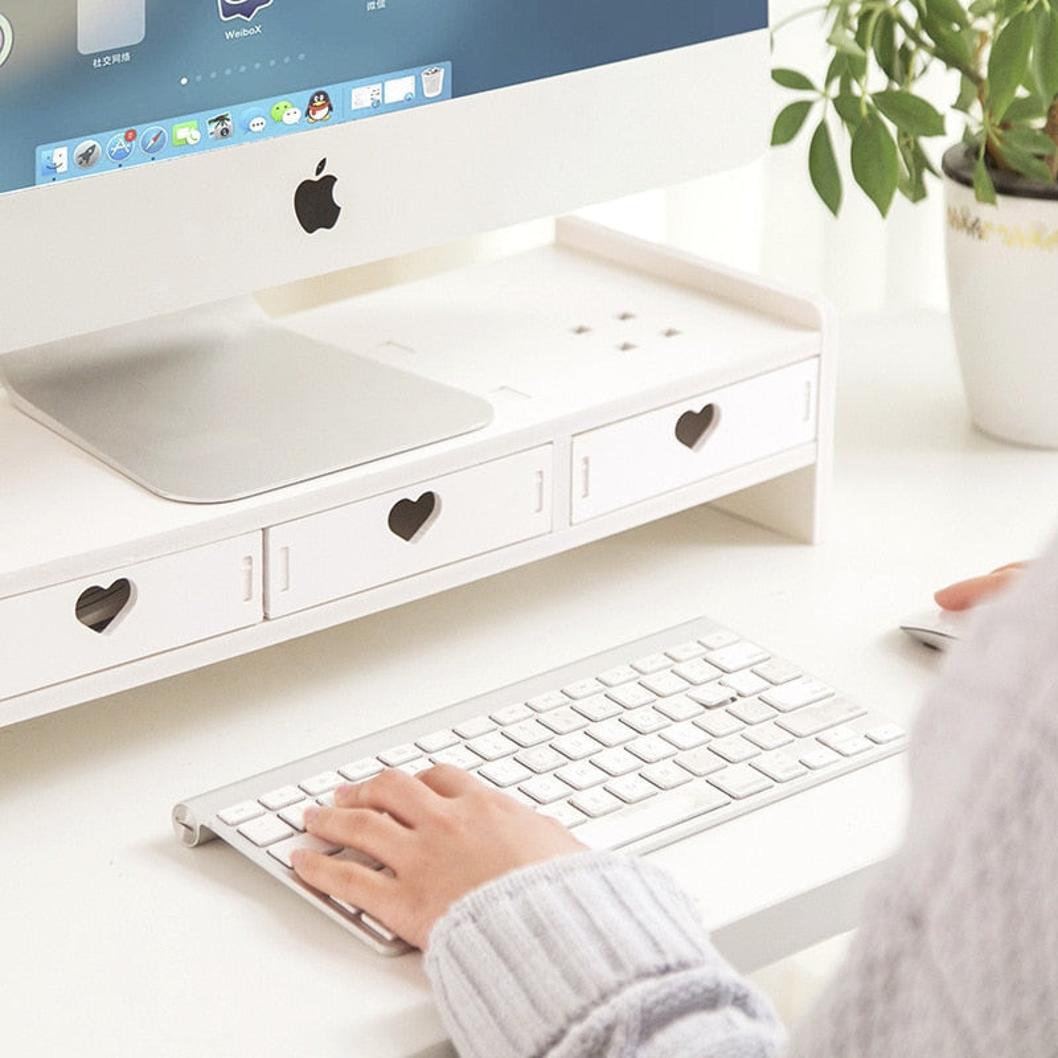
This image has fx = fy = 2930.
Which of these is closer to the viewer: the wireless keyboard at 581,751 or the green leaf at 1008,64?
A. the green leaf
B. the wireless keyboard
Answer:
B
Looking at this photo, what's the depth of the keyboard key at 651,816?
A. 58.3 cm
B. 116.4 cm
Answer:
B
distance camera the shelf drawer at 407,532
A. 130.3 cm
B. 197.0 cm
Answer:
A
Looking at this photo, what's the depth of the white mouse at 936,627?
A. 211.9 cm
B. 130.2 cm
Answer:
B
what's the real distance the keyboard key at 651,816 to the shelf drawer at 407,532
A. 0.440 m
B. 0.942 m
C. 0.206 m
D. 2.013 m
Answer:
C
